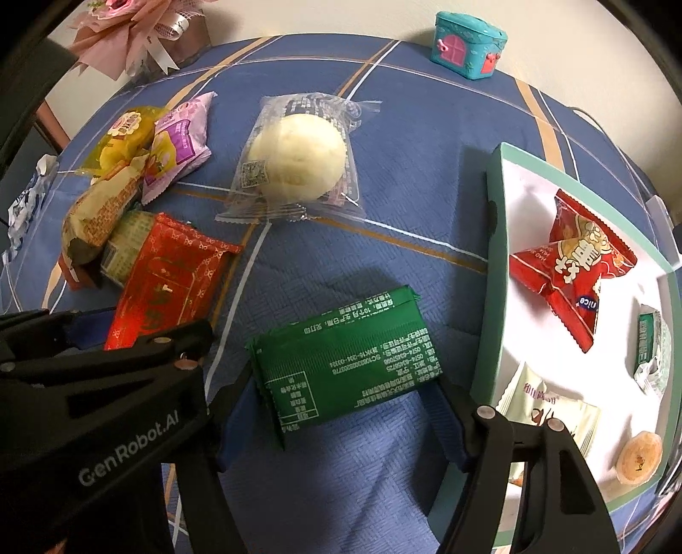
A straight line from the red packet @ (166, 277) to the tray @ (495, 264) would be 0.173 m long.
The green snack packet @ (345, 354) is approximately 0.038 m in width.
Of the green snack packet @ (345, 354) and the red packet @ (166, 277), the camera is farther from the red packet.
Along the camera's viewing axis, the tray is 0.119 m out.
